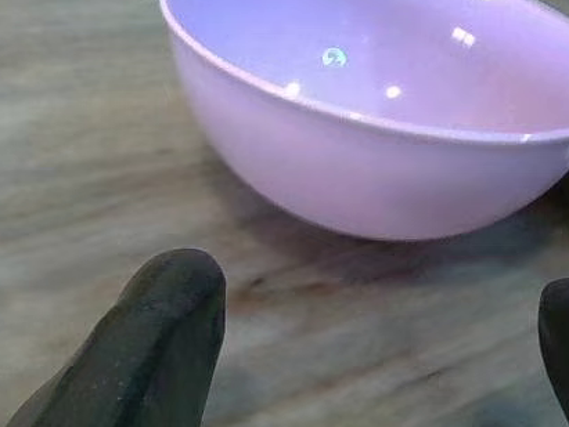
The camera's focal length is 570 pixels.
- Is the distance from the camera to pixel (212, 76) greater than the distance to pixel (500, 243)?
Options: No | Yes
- No
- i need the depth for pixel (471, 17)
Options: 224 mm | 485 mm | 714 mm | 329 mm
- 224 mm
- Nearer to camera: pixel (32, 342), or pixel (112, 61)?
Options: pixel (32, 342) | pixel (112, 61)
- pixel (32, 342)
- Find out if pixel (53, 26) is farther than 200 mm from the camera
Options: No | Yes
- Yes
